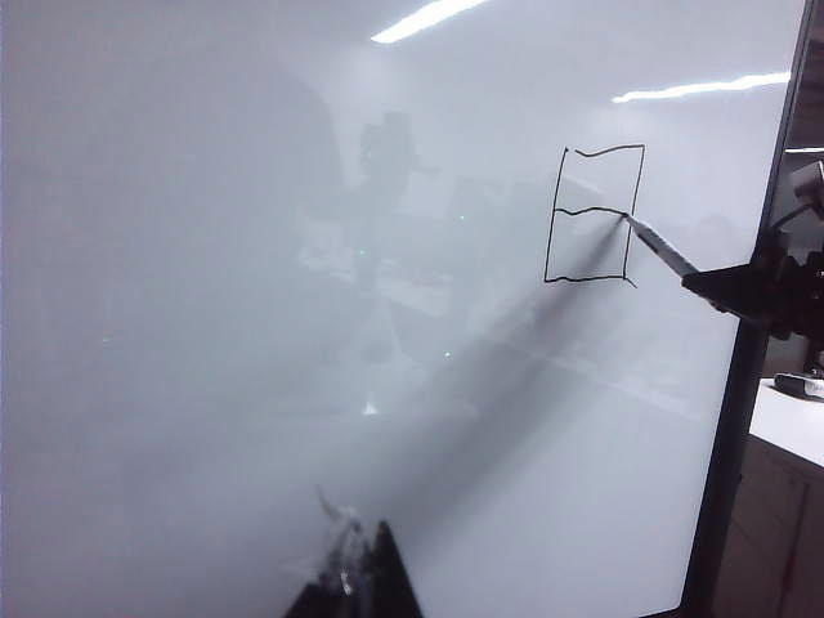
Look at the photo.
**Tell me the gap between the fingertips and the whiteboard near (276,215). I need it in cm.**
36.9 cm

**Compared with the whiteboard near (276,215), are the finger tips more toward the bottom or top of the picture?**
bottom

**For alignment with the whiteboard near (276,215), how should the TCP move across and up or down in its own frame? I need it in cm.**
left 10.3 cm / down 6.9 cm

